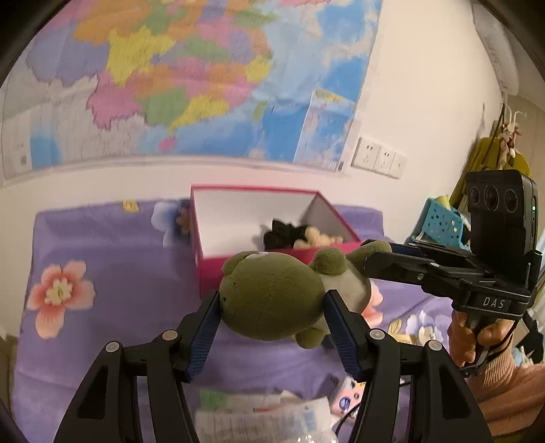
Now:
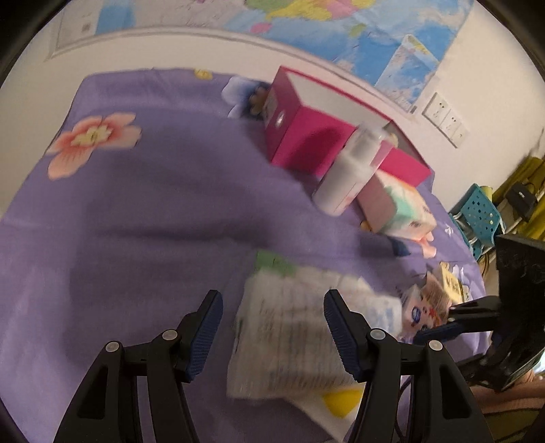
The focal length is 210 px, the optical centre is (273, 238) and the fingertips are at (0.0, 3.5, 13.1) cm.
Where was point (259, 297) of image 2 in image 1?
[200, 428]
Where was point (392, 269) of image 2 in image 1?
[321, 369]
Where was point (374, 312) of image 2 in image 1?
[291, 420]
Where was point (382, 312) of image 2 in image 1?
[299, 418]
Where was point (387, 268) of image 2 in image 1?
[315, 369]
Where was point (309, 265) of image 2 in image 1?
[237, 392]
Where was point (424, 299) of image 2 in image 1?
[356, 385]
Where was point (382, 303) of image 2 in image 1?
[302, 409]
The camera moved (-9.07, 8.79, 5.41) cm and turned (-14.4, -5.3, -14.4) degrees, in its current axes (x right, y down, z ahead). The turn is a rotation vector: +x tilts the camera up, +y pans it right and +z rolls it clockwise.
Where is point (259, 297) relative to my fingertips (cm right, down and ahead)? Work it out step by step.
Match in image 1: (200, 428)
Lens distortion: too large to triangulate
Estimated depth ≈ 13.6 cm
Right of the camera = (x − centre x) × depth ÷ focal length = (259 − 273) × 13.6 ÷ 210 = -0.9 cm
Down from the camera = (y − centre y) × depth ÷ focal length = (297 − 238) × 13.6 ÷ 210 = 3.8 cm
Offset = (right, down, depth) − fingertips = (-0.9, 3.8, 13.6) − (0.0, 3.5, 13.1) = (-0.9, 0.3, 0.5) cm
If I closed now, would that point be between the fingertips? yes
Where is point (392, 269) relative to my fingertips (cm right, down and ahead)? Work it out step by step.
Match in image 1: (321, 369)
Lens distortion: too large to triangulate
Estimated depth ≈ 23.4 cm
Right of the camera ≈ 15.2 cm
Down from the camera ≈ 3.9 cm
Offset = (right, down, depth) − fingertips = (15.2, 3.9, 23.4) − (0.0, 3.5, 13.1) = (15.2, 0.4, 10.3) cm
If I closed now, would that point be between the fingertips? no
